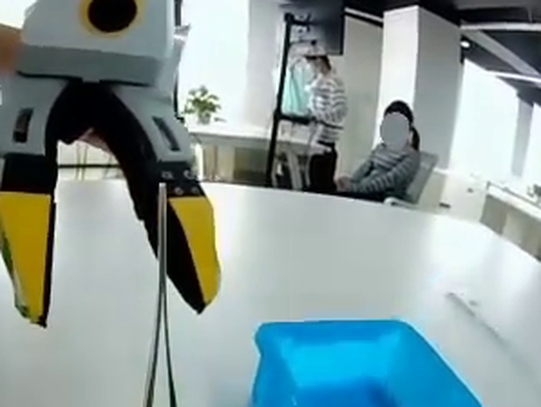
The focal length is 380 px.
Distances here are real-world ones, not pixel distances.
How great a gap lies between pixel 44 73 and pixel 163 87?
0.067m

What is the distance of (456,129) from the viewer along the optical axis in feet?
13.933

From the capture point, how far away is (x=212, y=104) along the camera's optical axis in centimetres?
320.0

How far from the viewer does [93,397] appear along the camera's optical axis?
191 millimetres

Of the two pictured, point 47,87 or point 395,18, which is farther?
point 395,18

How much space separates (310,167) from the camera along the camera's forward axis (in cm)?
252.5

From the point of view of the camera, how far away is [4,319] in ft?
0.798

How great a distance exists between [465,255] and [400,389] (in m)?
0.533

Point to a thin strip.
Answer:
[160,346]

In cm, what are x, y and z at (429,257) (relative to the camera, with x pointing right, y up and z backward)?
(27.4, -7.4, -61.0)

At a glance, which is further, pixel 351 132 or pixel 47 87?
pixel 351 132

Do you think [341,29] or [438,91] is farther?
[438,91]

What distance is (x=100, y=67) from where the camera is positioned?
0.574 feet

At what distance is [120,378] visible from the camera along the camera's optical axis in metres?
0.214

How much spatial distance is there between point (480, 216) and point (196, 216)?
10.491ft

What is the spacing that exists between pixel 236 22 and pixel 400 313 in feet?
14.057

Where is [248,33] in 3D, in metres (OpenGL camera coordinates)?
(-0.123, 1.960, -4.102)

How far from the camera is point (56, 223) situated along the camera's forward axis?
467 mm
